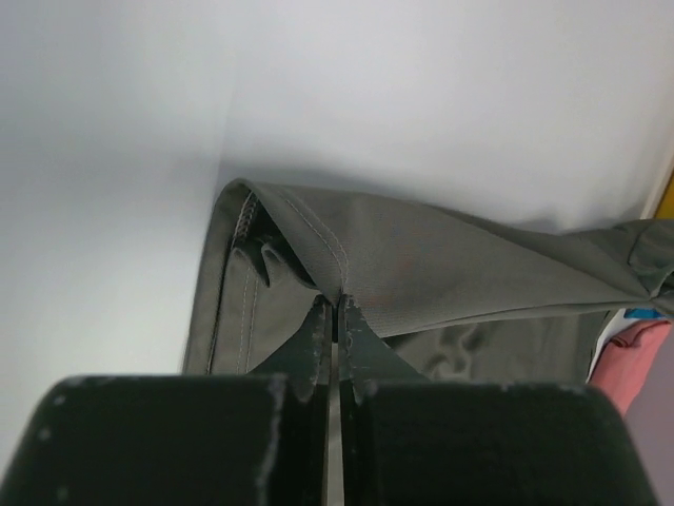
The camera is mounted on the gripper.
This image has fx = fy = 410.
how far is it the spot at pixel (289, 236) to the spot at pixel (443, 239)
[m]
0.125 metres.

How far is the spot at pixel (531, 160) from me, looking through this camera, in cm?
31.4 centimetres.

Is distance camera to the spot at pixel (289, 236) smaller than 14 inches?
Yep.

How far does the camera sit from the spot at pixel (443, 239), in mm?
258 millimetres.

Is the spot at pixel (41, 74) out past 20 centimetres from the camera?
Nope.

